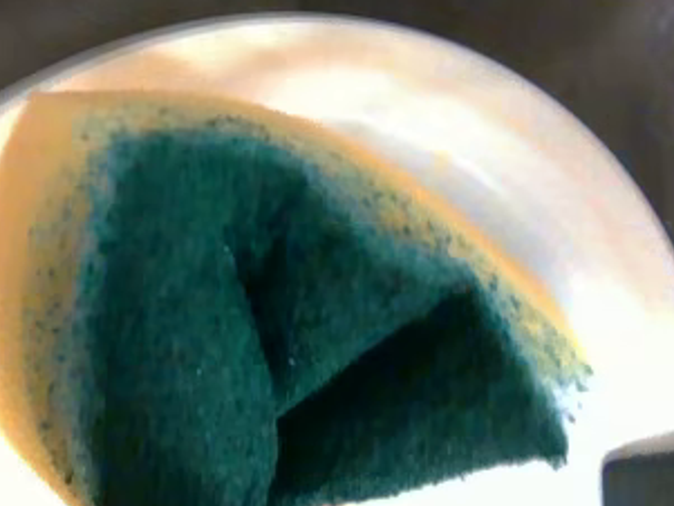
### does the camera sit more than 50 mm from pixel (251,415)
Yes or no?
yes

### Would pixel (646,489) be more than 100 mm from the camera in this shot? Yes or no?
yes

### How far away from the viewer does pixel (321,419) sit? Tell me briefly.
In this image, the depth of pixel (321,419) is roughly 85 mm.

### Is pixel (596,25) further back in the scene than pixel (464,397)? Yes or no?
yes

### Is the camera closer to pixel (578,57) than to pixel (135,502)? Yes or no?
no

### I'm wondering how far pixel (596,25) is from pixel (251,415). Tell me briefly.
As the crow flies, pixel (251,415) to pixel (596,25) is 131 mm.

